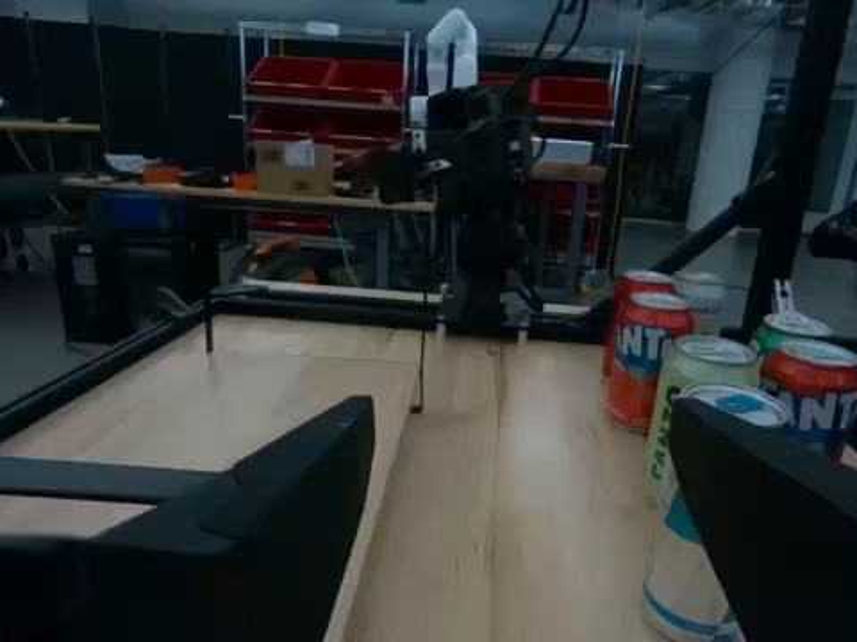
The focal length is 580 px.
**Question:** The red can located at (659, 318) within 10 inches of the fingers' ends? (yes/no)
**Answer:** No.

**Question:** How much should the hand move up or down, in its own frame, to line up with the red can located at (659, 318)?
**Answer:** Down: 10.7 centimetres.

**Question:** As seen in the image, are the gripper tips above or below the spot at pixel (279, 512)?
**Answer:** Above.

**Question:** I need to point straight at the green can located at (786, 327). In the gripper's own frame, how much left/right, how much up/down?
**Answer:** Right: 23.9 centimetres and down: 10.4 centimetres.

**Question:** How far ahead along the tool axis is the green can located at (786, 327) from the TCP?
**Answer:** 34.0 centimetres.

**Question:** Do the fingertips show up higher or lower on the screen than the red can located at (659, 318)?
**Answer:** Lower.

